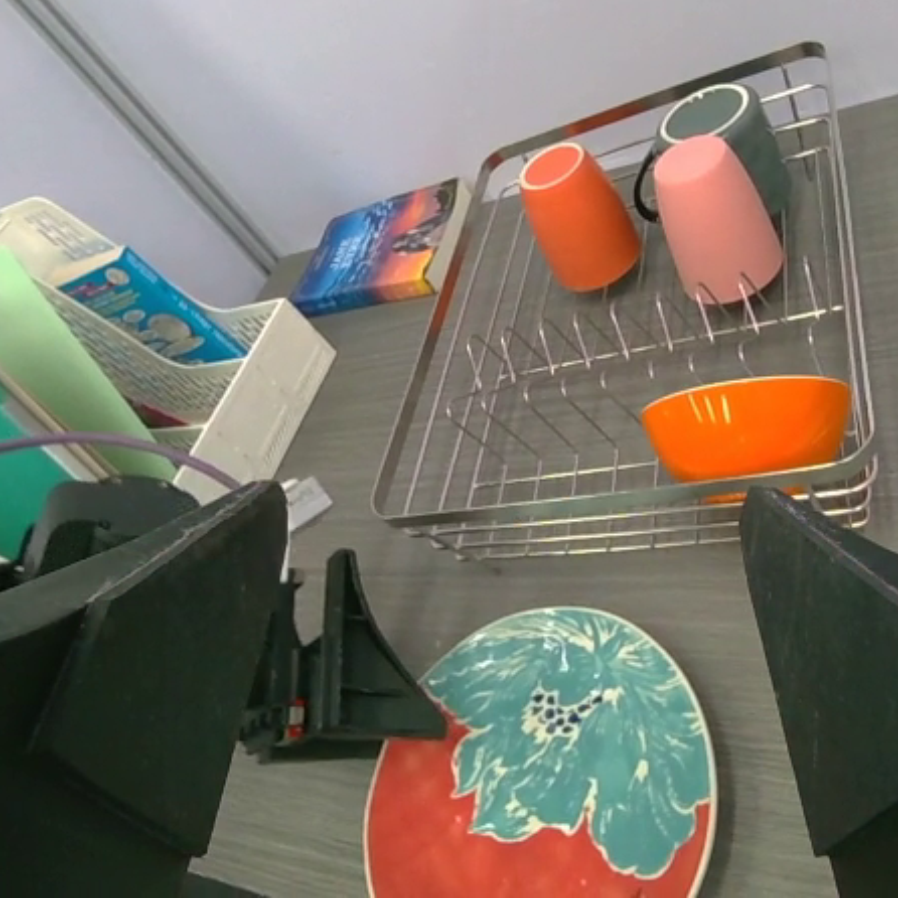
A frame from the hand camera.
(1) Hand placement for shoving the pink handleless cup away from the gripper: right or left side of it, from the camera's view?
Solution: left
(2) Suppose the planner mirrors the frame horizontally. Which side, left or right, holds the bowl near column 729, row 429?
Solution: left
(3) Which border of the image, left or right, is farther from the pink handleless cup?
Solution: left
